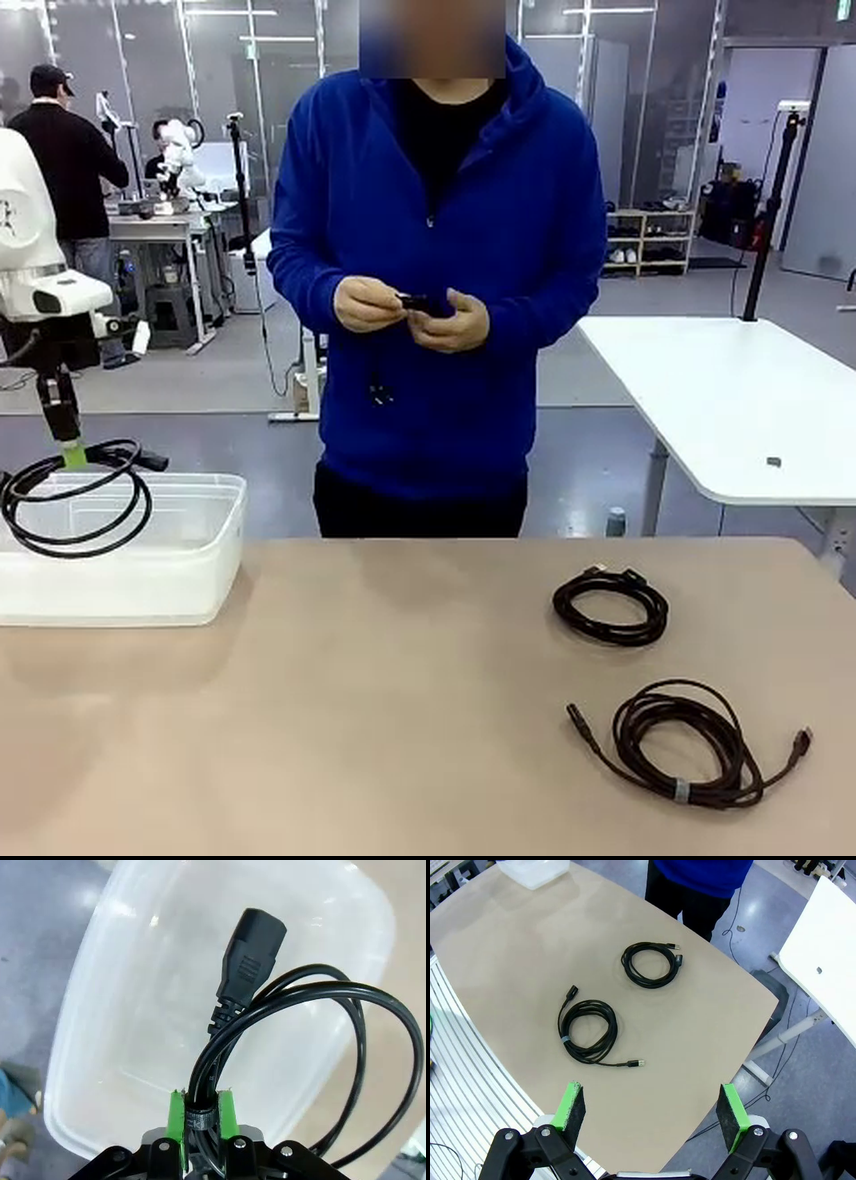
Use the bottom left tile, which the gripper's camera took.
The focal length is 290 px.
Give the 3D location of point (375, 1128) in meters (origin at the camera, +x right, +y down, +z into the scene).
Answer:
(0.276, 0.178, 0.412)

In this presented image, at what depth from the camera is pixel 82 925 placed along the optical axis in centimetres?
108.3

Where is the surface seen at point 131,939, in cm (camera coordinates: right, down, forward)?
(-7.9, -7.9, 26.8)

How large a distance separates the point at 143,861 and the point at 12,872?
126.3 centimetres

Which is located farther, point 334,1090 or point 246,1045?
point 334,1090

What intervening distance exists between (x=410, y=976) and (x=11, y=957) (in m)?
1.421

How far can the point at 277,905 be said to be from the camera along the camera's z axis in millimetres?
286

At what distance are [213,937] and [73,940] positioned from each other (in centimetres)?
102.5

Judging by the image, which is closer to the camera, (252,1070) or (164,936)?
(164,936)

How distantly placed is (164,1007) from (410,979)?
33.1cm

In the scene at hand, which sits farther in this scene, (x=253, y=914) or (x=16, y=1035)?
(x=16, y=1035)

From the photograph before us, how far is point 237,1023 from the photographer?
126 millimetres

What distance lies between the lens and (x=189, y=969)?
0.982ft

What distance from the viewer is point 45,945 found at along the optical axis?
1085 mm

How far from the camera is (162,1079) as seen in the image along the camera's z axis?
33.4cm

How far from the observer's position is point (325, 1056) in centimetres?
23.7

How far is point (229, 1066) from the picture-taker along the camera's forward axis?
337 millimetres

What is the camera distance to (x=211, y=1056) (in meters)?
0.128

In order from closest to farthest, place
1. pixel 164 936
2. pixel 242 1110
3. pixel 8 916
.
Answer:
pixel 164 936 → pixel 242 1110 → pixel 8 916

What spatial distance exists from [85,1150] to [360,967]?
0.297 m

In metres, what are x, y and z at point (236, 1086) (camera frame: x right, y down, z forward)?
(0.030, 0.080, 0.346)

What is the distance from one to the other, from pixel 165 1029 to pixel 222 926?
12.6 centimetres

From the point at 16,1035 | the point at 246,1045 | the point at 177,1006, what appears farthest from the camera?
the point at 16,1035
